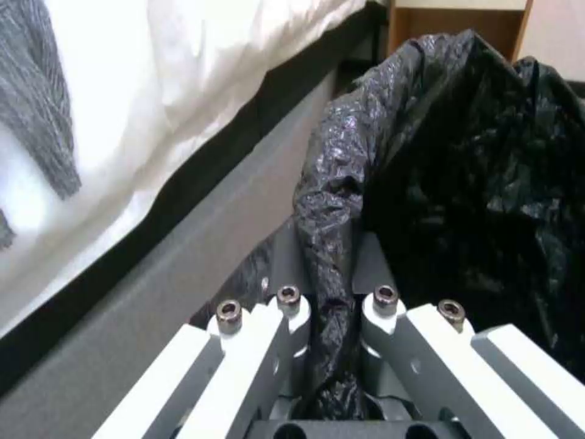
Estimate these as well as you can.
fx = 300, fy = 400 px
1. From where this photo was taken, how far away is the spot at pixel (562, 46)? Reply in plain English.
Roughly 41.8 inches.
2. From where this photo was taken, how far away is the spot at pixel (127, 177)? Reply in plain English.
Roughly 11.7 inches.
3. From where this photo was taken, how far away is the spot at pixel (98, 358)? Reply in plain English.
Roughly 15.0 inches.
4. From where this photo was taken, how far away is the spot at pixel (465, 289)? Reply in plain English.
Roughly 8.0 inches.
5. From where this photo was taken, how far away is the spot at pixel (60, 134)? Reply in plain English.
Roughly 8.9 inches.
6. From where this photo was taken, how far away is the spot at pixel (120, 161)? Reply in plain English.
Roughly 11.1 inches.
7. Quick check: how far is the spot at pixel (465, 289) from the spot at pixel (120, 161)? Reply in plain English.
I get 11.9 inches.
8. Estimate the camera's range to the spot at pixel (157, 95). Reply in plain English.
Close to 12.2 inches.
